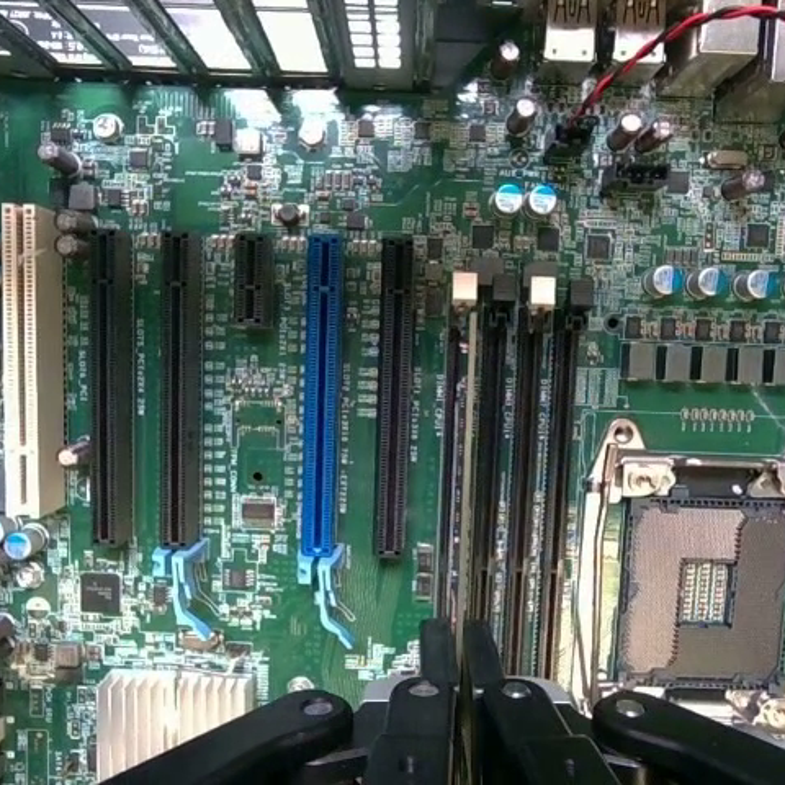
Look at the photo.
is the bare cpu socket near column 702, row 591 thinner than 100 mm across Yes
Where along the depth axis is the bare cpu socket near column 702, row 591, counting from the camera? 194 mm
